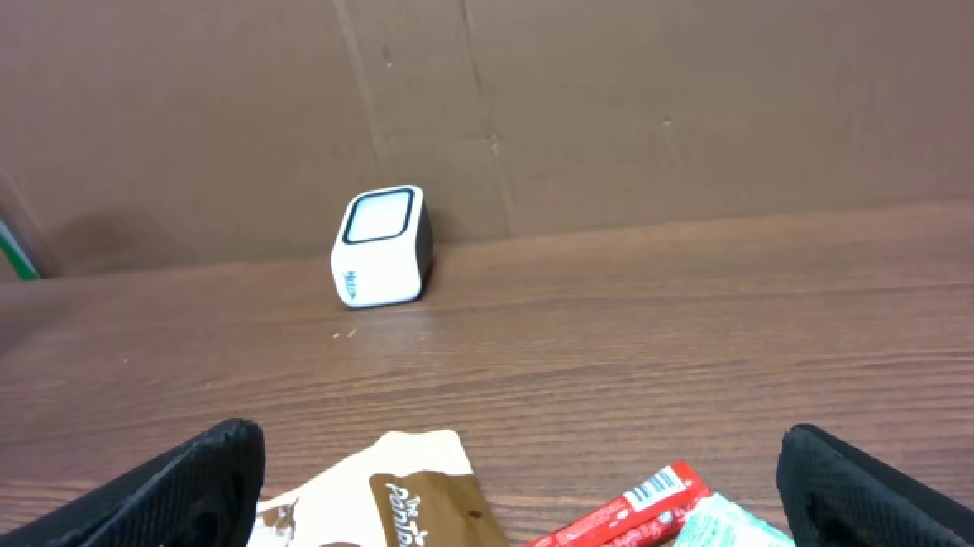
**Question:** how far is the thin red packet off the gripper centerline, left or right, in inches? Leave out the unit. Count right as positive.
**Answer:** +2

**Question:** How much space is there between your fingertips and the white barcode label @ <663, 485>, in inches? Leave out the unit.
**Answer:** 9

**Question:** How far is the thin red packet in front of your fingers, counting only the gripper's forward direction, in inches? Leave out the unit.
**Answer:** 5

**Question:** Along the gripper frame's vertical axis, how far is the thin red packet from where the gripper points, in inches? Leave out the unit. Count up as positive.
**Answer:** -7

